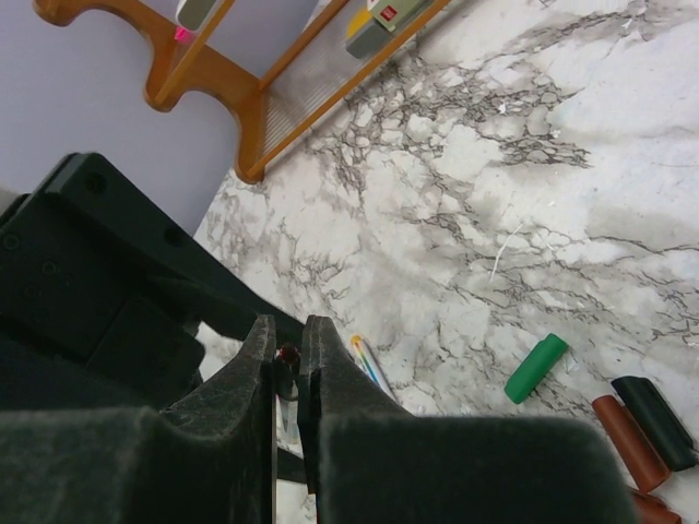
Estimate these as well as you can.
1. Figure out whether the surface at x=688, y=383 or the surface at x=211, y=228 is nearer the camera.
surface at x=688, y=383
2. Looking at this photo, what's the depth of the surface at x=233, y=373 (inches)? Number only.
3.7
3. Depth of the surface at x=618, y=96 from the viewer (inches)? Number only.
11.4
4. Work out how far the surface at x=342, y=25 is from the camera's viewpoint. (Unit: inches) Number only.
23.4
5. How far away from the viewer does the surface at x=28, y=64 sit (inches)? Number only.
23.4
